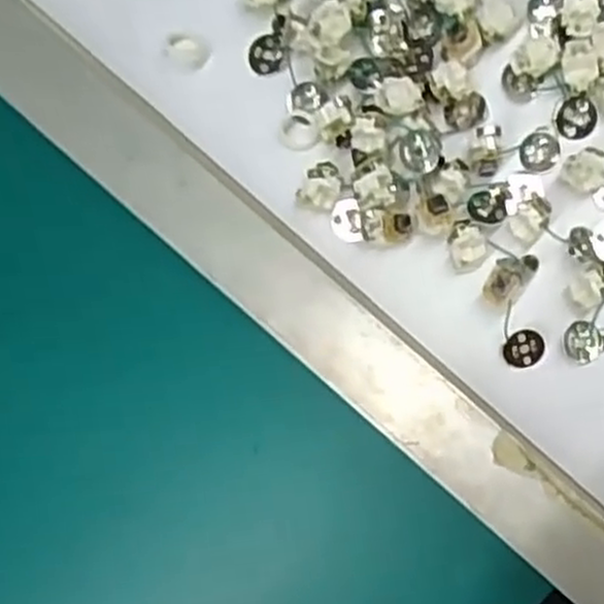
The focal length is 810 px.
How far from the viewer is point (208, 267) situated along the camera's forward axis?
301 mm

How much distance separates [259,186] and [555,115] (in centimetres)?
11.2

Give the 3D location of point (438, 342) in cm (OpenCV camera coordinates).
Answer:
(5.0, 1.5, 29.6)

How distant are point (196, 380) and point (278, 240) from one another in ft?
0.68

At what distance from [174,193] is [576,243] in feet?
0.47

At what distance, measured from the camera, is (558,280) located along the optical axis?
0.29m

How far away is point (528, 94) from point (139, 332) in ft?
0.84

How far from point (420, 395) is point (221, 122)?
12.8cm

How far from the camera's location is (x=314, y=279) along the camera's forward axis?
292mm

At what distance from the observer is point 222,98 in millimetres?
324

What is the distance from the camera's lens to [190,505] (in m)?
0.48

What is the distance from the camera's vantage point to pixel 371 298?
0.30 metres

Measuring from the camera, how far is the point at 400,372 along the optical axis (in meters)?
0.28

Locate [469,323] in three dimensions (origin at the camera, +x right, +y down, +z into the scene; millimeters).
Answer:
(62, 8, 296)

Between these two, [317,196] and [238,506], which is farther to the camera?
[238,506]

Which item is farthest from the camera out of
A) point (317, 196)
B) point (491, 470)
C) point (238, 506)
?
point (238, 506)

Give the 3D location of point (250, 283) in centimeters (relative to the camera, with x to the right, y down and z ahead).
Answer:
(-1.7, -0.6, 29.6)

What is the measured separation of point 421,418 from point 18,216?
0.24 meters

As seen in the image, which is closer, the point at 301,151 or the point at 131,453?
the point at 301,151

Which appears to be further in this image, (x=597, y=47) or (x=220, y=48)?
(x=220, y=48)

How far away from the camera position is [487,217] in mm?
292

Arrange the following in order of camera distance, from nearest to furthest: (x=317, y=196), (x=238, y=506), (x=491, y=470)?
1. (x=491, y=470)
2. (x=317, y=196)
3. (x=238, y=506)

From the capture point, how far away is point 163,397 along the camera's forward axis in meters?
0.48
